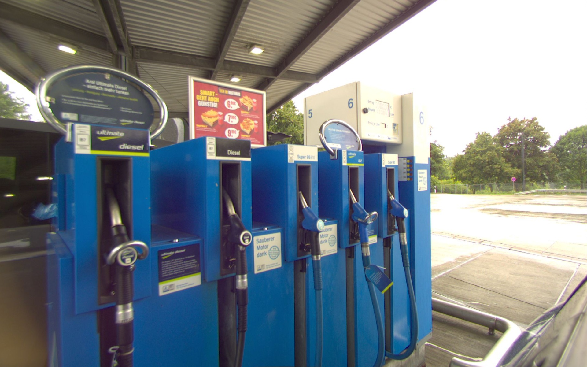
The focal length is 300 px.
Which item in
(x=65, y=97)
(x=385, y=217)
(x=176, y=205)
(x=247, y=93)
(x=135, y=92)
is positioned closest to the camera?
(x=135, y=92)

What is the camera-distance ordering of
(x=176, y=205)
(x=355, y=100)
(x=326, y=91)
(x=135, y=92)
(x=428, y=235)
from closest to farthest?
(x=135, y=92) < (x=355, y=100) < (x=326, y=91) < (x=176, y=205) < (x=428, y=235)

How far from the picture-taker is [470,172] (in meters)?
52.1

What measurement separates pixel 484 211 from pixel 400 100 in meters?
16.4

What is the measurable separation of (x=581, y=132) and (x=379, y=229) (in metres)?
58.9

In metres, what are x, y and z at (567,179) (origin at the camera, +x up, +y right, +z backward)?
(0.09, 45.67, -49.80)

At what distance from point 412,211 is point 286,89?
48.9 feet

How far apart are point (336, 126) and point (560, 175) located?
6921 cm

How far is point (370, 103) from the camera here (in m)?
2.04

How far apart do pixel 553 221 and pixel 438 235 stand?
6.54 meters

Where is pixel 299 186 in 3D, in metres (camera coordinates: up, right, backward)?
(-0.04, 0.06, -1.88)

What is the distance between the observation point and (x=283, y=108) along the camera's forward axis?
1.56 metres

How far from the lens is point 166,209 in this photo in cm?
230

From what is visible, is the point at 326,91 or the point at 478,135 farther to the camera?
the point at 478,135

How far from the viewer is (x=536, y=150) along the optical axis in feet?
166

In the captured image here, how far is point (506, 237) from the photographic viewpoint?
804 centimetres

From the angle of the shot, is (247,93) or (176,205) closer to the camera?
(247,93)

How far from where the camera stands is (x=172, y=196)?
87.0 inches

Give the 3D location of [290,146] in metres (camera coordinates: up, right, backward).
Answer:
(0.18, 0.01, -1.66)

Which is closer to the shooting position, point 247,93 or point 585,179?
point 247,93

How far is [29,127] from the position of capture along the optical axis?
186 centimetres

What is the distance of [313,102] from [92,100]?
15168 millimetres

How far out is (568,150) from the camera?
4876 centimetres
